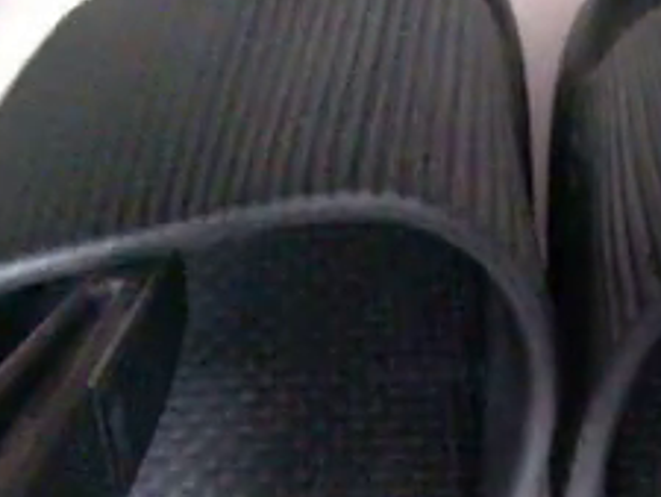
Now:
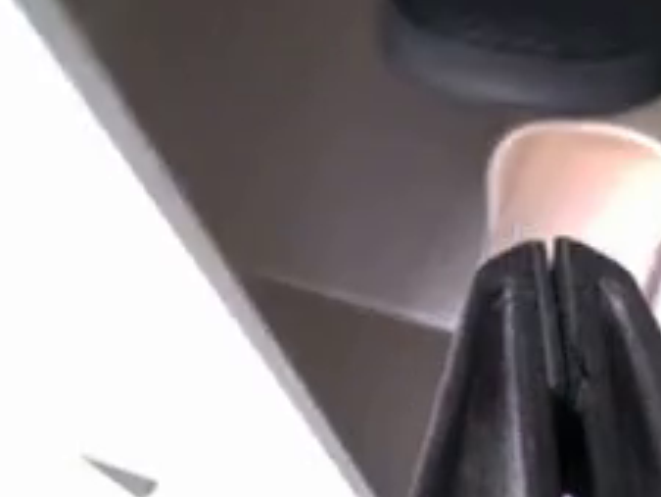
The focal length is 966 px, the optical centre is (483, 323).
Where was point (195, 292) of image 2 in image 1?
out of view
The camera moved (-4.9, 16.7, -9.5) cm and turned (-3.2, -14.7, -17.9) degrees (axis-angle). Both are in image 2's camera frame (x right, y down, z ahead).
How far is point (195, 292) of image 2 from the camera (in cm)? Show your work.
Match in image 1: out of view, so can't triangulate
Depth ≈ 33.7 cm
